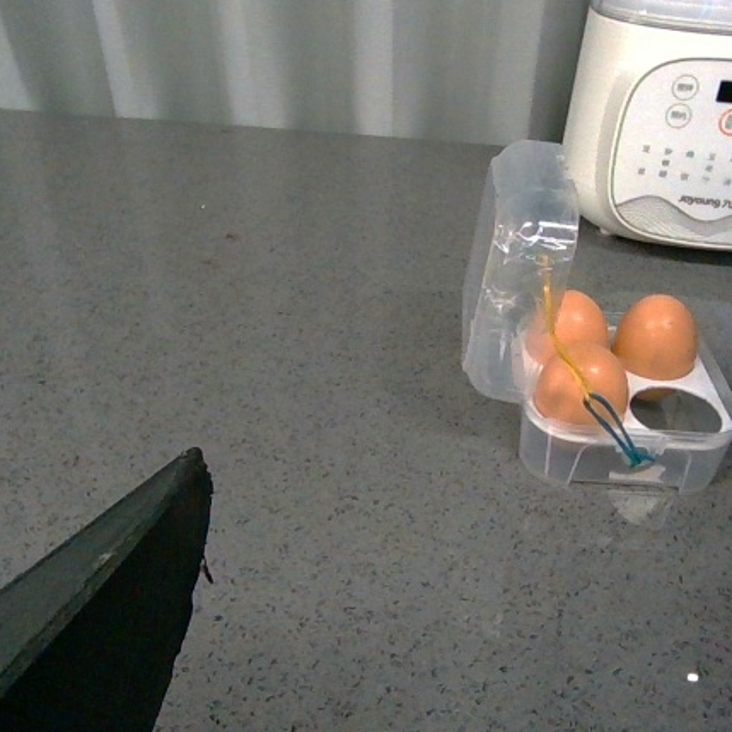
- Is the box at (657, 456) left of the robot's gripper in this frame? Return a boolean.
- false
- In the direction the gripper is pointing, would moving 20 cm take the fingertips beyond the box at (657, 456)? Return a boolean.
- true
